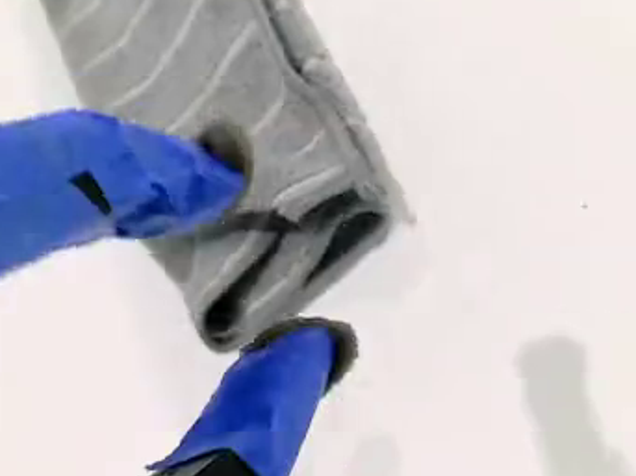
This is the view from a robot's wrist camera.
sensor-to-spot at (523, 395) distance: 22.7 centimetres
straight-line distance the spot at (538, 167) to the spot at (633, 388): 6.4 centimetres
lens-to-spot at (499, 300) distance: 23.4 centimetres
the spot at (523, 395) → the spot at (505, 200) length: 5.5 centimetres
the spot at (633, 388) camera range: 20.5 centimetres
